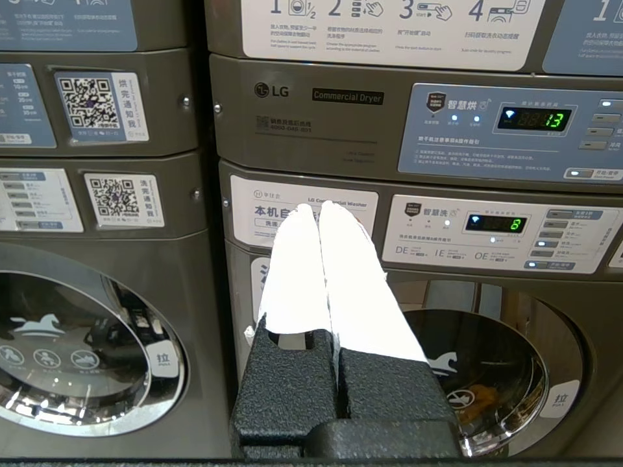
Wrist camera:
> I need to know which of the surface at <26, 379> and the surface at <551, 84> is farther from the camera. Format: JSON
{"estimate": "surface at <26, 379>"}
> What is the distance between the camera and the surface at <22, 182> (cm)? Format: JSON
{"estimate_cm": 55.4}
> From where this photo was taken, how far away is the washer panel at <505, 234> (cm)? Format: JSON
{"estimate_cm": 55.7}
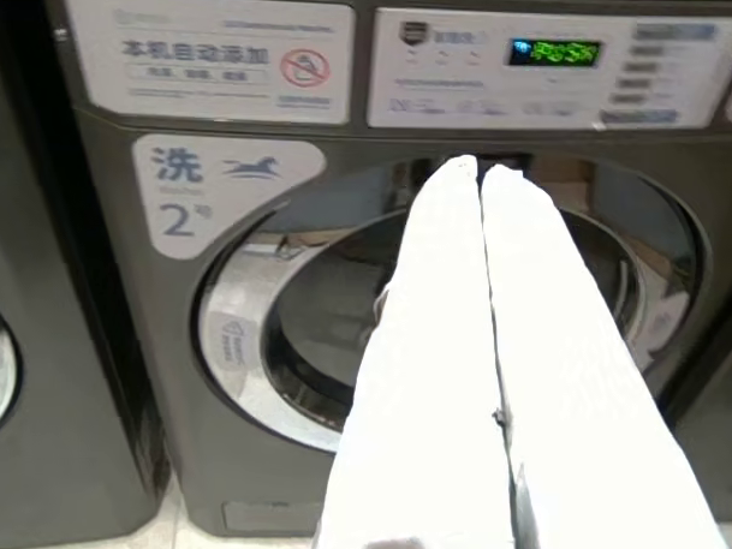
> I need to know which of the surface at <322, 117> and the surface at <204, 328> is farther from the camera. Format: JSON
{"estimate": "surface at <204, 328>"}
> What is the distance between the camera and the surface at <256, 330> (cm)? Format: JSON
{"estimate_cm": 83.0}
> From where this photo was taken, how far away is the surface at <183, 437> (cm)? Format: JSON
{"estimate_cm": 102.9}
